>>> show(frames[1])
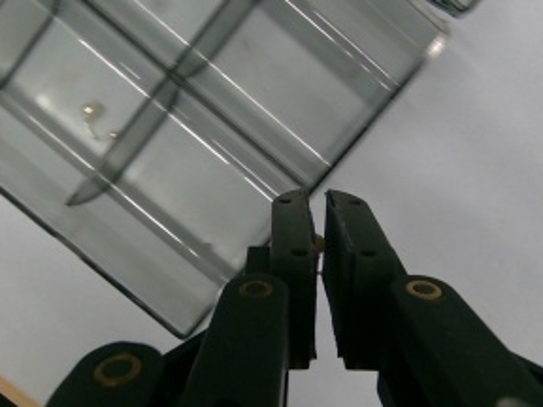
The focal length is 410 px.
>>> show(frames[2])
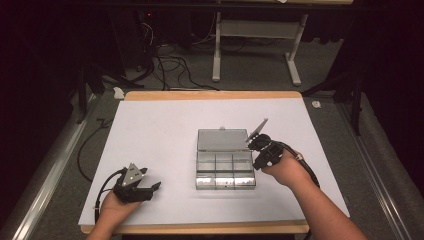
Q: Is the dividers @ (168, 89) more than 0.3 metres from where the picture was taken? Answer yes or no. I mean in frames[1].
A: no
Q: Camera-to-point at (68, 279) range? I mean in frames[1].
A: about 0.175 metres
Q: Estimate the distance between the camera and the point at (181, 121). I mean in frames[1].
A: about 0.165 metres
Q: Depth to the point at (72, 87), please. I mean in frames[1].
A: about 0.165 metres
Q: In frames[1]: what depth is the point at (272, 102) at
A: about 0.162 metres
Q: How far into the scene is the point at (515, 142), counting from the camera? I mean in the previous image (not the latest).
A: about 0.159 metres
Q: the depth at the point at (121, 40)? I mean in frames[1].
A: about 0.162 metres
